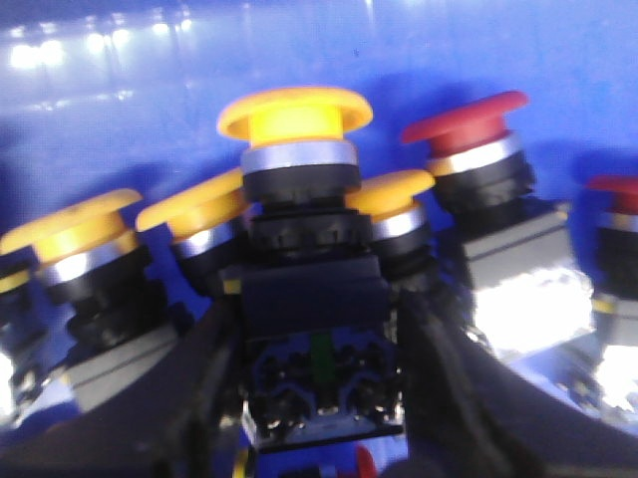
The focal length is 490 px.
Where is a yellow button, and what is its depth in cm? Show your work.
Pixel: (302, 114)
Edges: (219, 122), (371, 108)
Apparent span = √((371 - 219)² + (122 - 108)²) = 153 px
Physical span ≈ 3.7 cm
Depth = focal length × physical span / apparent span = 490 × 3.7 / 153 = 11.8 cm
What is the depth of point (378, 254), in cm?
13.8
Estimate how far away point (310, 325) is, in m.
0.109
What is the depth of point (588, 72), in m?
0.169
